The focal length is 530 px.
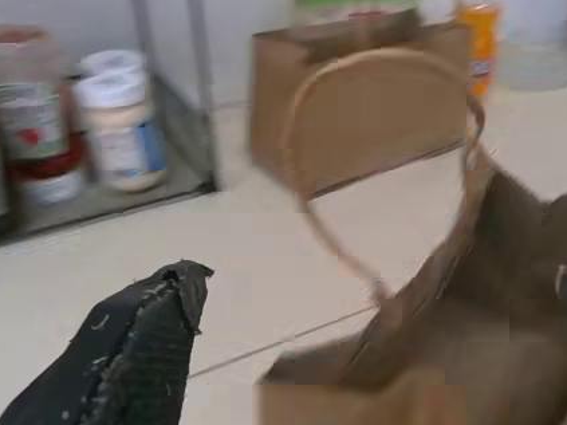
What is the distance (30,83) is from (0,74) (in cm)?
2.1

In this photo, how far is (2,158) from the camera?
44.5 centimetres

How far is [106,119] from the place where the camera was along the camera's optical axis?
1.559ft

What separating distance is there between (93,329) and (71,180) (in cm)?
45.8

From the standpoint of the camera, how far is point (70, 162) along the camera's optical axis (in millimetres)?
494

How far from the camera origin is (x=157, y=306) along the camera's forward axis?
8.2 centimetres

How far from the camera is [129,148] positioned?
489 millimetres

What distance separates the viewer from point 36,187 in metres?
0.50

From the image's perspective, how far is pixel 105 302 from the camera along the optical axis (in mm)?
83

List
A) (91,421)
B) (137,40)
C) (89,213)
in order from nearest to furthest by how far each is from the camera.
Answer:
(91,421) → (89,213) → (137,40)

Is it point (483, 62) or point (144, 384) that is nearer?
point (144, 384)

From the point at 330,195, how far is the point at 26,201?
0.908 ft

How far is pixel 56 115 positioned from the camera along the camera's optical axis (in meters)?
0.47

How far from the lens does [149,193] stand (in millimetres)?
514

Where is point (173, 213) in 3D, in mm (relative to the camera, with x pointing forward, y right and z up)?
(488, -98, -2)

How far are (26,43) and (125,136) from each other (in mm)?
102

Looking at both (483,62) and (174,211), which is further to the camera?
(483,62)

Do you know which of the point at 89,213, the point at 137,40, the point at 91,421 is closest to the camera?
the point at 91,421

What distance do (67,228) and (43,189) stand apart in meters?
0.05

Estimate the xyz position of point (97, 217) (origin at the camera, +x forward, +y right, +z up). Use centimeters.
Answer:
(48.3, -16.3, -0.5)

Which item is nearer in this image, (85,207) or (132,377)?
(132,377)

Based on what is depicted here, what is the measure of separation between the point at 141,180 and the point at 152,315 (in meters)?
0.44

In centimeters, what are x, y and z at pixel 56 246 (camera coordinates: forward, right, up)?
(45.3, -18.6, -2.8)
